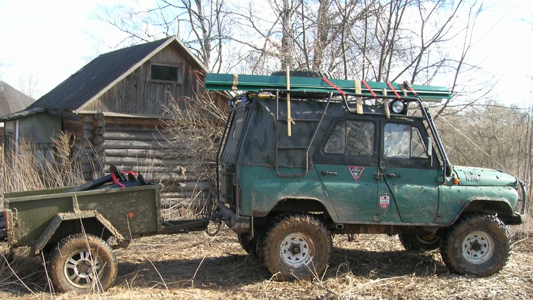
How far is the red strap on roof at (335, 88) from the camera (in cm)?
636.3
